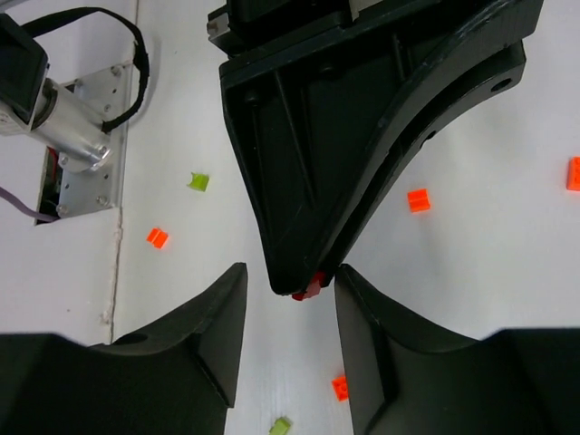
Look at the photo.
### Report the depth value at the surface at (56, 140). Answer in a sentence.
The surface at (56, 140) sits 38.6 cm from the camera.

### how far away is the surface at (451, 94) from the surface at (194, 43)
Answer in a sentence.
As the crow flies, the surface at (194, 43) to the surface at (451, 94) is 40.4 cm.

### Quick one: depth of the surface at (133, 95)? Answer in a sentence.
Relative to the camera, the surface at (133, 95) sits at a depth of 44.2 cm.

